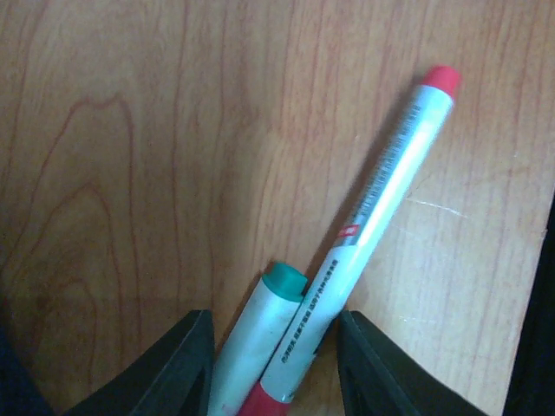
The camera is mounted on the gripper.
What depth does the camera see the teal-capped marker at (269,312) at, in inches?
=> Its depth is about 3.6 in.
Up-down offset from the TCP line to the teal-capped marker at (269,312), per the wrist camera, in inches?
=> You need 0.3 in up.
